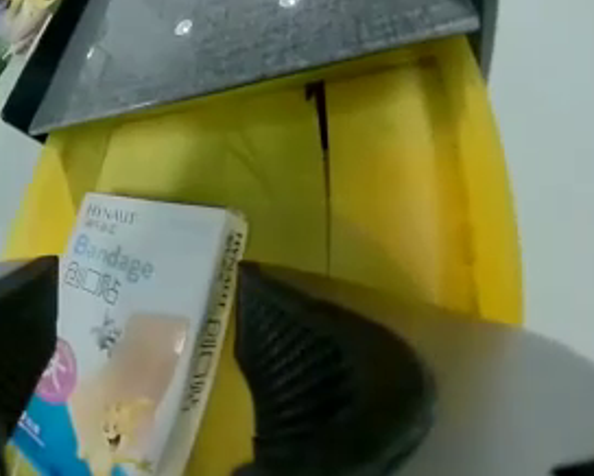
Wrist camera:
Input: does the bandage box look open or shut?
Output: The bandage box looks shut.
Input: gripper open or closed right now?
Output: The gripper is open, with its dark jaws apart.
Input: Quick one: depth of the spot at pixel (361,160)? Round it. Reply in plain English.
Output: From the viewpoint of this photo, the spot at pixel (361,160) is 13 centimeters away.
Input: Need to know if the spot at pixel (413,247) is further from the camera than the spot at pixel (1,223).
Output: no
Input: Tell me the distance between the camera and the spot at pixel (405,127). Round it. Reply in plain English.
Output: The spot at pixel (405,127) lies at roughly 13 centimeters from the camera.
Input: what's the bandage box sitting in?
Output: It's sitting in a yellow container.
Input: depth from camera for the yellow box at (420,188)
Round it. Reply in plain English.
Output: From the lens, the yellow box at (420,188) is about 13 centimeters away.
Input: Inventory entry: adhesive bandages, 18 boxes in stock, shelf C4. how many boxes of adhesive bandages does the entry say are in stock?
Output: The entry lists 18 boxes in stock.
